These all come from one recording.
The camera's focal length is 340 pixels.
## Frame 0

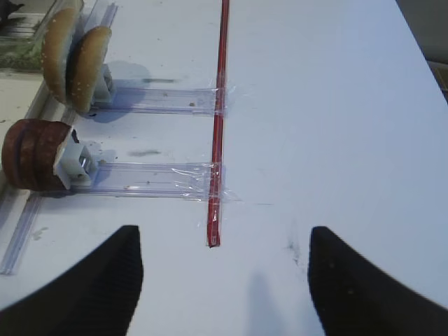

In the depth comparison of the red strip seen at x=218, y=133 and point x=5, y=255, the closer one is point x=5, y=255.
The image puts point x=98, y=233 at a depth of 303 mm.
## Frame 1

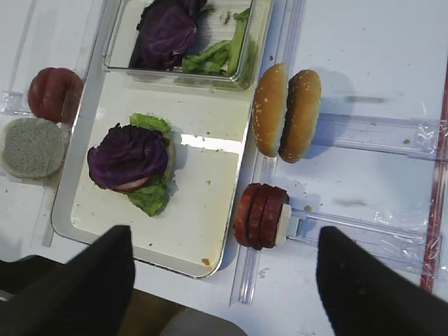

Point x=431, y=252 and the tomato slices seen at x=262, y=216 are 159 mm apart.
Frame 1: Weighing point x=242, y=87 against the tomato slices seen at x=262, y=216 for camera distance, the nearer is the tomato slices seen at x=262, y=216.
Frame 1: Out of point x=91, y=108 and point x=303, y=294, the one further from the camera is point x=91, y=108.
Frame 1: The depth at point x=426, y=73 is 349 mm.
